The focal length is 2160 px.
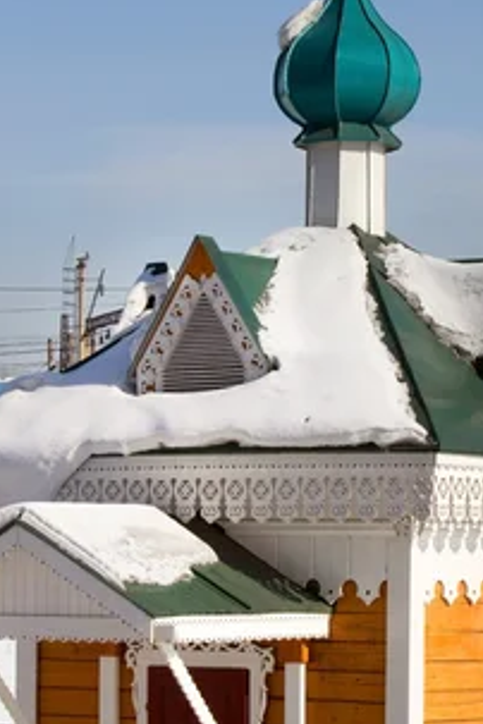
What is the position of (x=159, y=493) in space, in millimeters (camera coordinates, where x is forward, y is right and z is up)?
(11807, -451, -719)

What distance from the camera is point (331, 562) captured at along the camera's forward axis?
11.5 metres

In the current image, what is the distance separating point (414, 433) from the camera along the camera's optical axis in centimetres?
1081

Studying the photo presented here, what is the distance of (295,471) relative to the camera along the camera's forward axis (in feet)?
37.0

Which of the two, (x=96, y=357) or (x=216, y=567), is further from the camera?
(x=96, y=357)

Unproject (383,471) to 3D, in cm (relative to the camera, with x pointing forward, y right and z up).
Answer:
(1095, 72, -56)

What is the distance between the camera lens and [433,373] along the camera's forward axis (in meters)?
11.6

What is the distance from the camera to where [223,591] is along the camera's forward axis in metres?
11.0

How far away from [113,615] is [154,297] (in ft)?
12.5

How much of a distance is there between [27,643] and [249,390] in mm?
2157

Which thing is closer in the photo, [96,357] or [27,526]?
[27,526]

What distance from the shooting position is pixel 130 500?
11.9m

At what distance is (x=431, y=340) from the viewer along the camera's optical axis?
39.5 feet

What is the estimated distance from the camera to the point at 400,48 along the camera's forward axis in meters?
13.2

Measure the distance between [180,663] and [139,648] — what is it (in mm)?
1381

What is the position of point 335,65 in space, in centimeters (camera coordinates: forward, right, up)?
(1301, 57, 178)

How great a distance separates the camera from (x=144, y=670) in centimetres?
1197

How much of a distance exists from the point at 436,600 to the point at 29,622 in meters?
2.14

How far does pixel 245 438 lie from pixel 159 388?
1.05 m

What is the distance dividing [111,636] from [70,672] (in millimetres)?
1939
